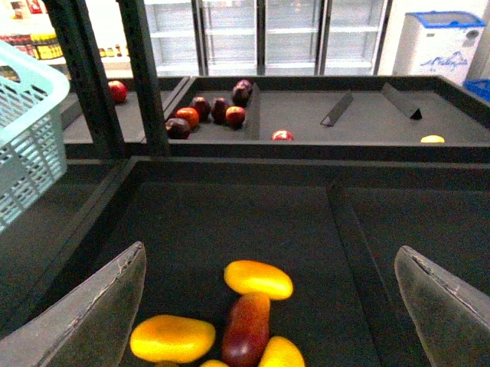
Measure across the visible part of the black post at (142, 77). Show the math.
Actual size ≈ 5.6 cm
Edge pixels: (134, 79), (157, 75)
Size in the image = √((157 - 134)² + (79 - 75)²) = 23 px
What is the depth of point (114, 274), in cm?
8.0
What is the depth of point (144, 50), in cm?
67.8
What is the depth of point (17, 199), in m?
0.413
